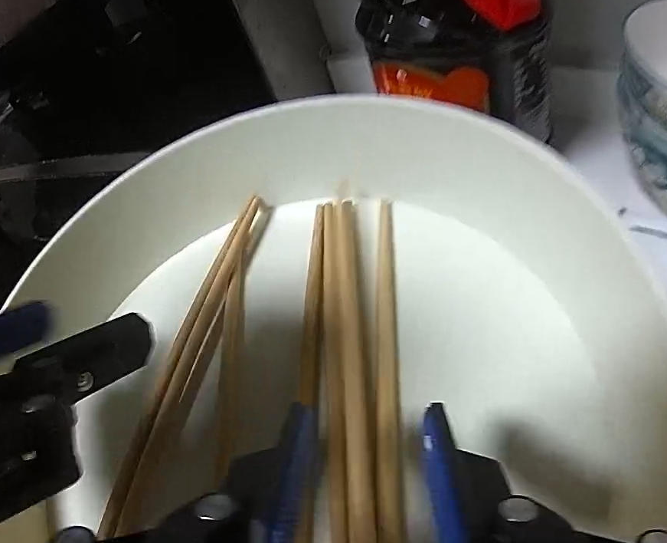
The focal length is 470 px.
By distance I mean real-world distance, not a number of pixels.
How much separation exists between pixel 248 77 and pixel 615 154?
0.233 meters

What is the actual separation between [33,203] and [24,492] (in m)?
0.486

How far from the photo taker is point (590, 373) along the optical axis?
0.155 metres

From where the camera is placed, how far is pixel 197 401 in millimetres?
199

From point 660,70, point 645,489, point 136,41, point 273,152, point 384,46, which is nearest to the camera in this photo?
point 645,489

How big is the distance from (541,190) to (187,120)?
0.895 feet

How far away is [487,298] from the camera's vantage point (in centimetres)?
18.8

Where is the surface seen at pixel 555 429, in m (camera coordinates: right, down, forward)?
(0.079, 0.056, 0.148)

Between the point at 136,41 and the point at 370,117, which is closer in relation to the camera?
the point at 370,117

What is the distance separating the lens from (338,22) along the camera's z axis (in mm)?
318

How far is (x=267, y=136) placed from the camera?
227 mm

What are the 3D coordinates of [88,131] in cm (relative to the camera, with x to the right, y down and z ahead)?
(-23.9, -14.0, 40.3)

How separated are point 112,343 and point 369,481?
98 mm

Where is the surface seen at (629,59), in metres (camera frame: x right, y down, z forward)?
(0.131, -0.100, 0.168)

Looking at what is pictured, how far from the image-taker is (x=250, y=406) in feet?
0.626

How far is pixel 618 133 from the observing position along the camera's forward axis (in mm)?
252

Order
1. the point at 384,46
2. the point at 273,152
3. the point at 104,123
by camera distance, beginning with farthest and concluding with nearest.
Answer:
1. the point at 104,123
2. the point at 273,152
3. the point at 384,46

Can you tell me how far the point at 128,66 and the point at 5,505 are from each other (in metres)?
0.322

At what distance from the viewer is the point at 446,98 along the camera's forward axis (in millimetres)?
201

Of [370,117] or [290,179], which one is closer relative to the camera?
[370,117]

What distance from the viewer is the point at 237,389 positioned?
0.197 m

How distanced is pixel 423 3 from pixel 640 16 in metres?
0.114

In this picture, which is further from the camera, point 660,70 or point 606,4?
point 606,4
